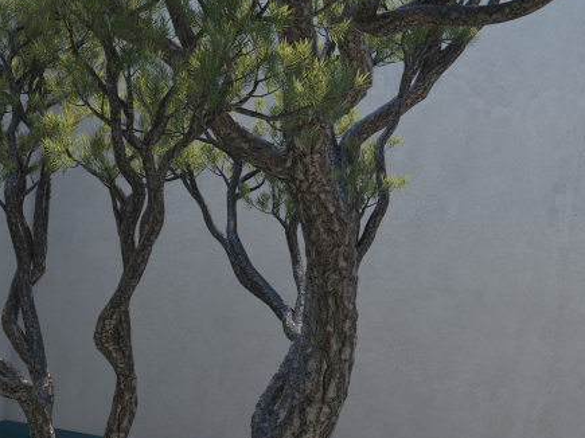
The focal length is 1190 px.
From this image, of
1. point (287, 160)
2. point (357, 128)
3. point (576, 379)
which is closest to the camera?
point (287, 160)

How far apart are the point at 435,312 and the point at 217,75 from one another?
3.76 m

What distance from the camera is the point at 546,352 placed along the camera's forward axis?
546 cm

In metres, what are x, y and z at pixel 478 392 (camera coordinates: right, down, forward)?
(0.85, 0.80, 5.49)

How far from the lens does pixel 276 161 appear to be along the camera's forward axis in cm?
268

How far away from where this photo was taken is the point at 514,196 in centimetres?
548

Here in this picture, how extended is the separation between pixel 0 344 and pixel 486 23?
13.5 ft

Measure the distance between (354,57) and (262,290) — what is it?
2.96 feet

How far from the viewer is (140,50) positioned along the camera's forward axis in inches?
75.8

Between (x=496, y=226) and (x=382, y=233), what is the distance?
52 cm

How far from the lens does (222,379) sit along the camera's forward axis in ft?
18.5

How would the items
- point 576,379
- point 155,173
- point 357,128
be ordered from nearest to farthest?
point 155,173 → point 357,128 → point 576,379

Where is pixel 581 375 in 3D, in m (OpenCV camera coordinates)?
(1.31, 0.71, 5.44)

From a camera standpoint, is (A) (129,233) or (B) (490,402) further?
(B) (490,402)

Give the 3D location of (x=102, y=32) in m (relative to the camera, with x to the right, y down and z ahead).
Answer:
(-0.33, -0.32, 2.07)

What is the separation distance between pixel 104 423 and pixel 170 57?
3480mm

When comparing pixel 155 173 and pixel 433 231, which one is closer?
pixel 155 173

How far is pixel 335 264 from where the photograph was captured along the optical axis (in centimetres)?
269

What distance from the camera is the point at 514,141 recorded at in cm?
549

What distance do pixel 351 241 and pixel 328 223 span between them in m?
0.07

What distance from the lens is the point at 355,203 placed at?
2.85 m

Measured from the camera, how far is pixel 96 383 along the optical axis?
18.7 ft
